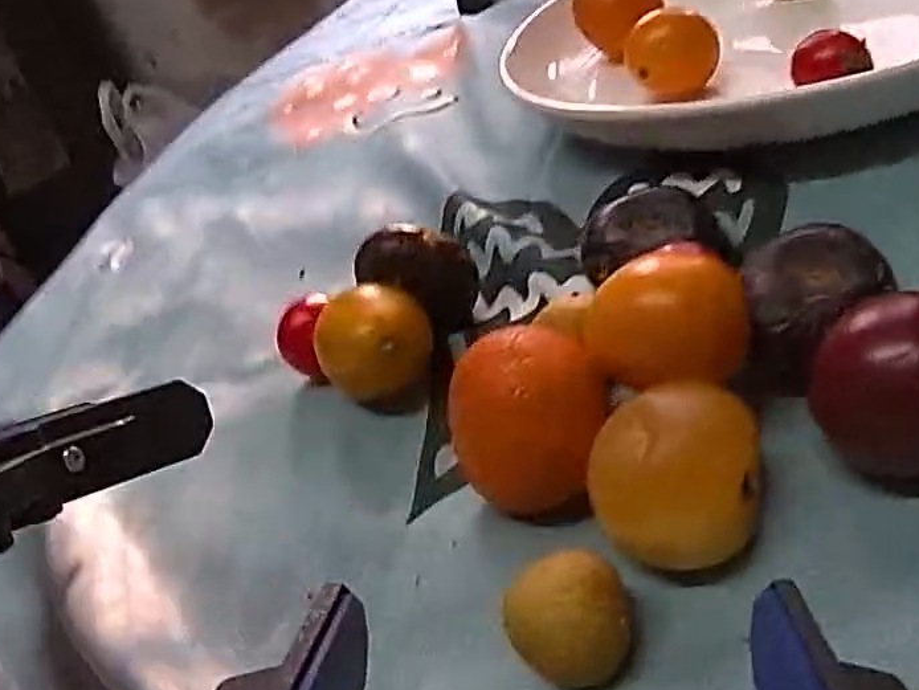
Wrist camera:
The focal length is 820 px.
Could a parallel gripper set to 12 millimeters close around the small yellow fruit? True or false? -> False
Say the depth of the small yellow fruit. Give it in mm. -> 151
